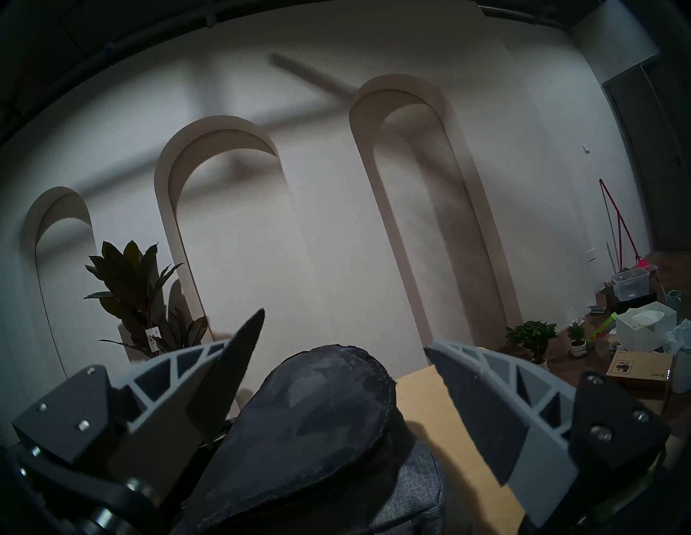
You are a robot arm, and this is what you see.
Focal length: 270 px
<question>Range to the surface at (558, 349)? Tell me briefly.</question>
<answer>Its depth is about 1.61 meters.</answer>
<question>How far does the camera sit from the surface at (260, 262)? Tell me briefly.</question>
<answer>Maybe 1.74 meters.</answer>
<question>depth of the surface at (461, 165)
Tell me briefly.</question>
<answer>I'd estimate 1.90 meters.</answer>
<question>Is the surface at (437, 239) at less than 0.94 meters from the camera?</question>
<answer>no</answer>
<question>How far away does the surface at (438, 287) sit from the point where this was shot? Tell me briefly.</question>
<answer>Close to 1.89 meters.</answer>
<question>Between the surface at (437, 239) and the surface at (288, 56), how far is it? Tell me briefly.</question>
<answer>roughly 1.65 meters</answer>
